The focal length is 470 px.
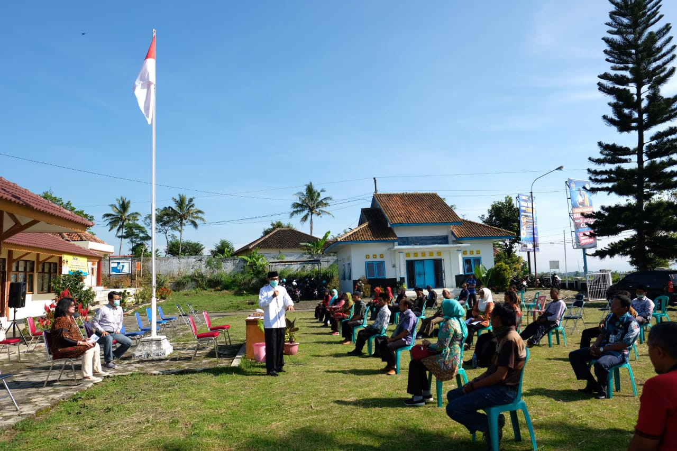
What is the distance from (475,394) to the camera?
3867mm

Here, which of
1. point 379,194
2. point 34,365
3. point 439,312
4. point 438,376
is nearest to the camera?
point 438,376

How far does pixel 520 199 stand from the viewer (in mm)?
26344

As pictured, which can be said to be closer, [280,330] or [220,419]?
[220,419]

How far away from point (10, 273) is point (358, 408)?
59.9 feet

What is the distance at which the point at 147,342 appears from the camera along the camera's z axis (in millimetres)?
9016

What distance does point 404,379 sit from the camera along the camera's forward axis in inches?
262

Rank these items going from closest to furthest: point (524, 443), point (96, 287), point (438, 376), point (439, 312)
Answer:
1. point (524, 443)
2. point (438, 376)
3. point (439, 312)
4. point (96, 287)

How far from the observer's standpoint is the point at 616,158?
22719mm

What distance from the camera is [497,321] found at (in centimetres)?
402

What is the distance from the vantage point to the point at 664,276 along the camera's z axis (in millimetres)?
16297

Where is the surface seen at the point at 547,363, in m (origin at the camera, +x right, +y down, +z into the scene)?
(3.40, 2.25, 7.62)

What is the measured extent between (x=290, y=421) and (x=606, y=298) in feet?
66.3

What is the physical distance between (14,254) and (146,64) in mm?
13699

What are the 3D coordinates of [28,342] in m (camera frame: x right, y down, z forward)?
(-7.39, 2.78, 11.12)

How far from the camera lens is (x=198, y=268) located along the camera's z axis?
31188 millimetres

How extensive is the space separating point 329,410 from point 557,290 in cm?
651

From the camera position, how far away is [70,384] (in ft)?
22.6

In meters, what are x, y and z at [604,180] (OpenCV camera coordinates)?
(13.05, -2.23, 22.94)

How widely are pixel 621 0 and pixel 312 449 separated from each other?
25506 millimetres

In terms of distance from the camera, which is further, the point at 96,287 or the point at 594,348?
the point at 96,287

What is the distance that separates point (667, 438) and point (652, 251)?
2401 centimetres

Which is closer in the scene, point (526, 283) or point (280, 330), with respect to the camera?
point (280, 330)
